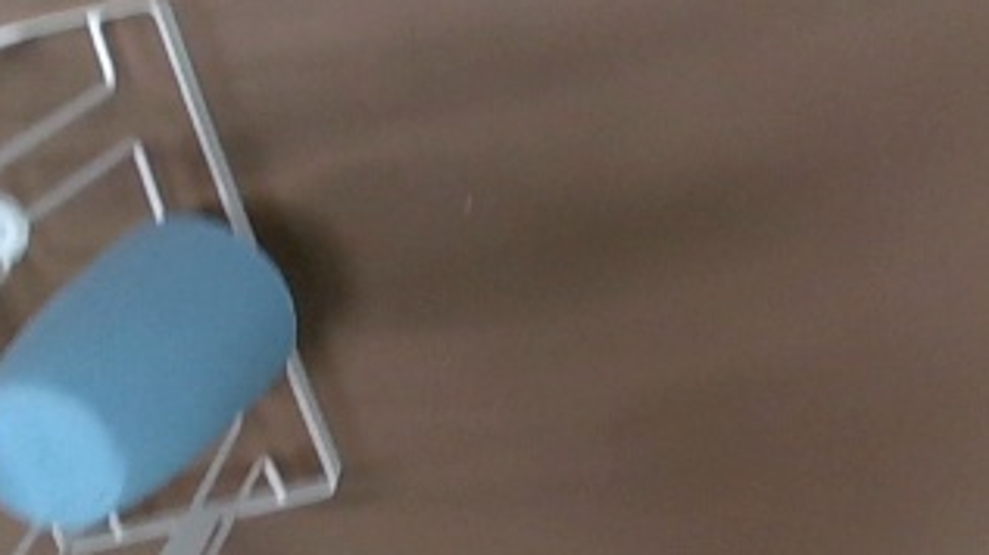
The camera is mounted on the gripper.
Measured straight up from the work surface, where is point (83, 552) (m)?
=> 0.000 m.
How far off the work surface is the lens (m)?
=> 0.481 m.
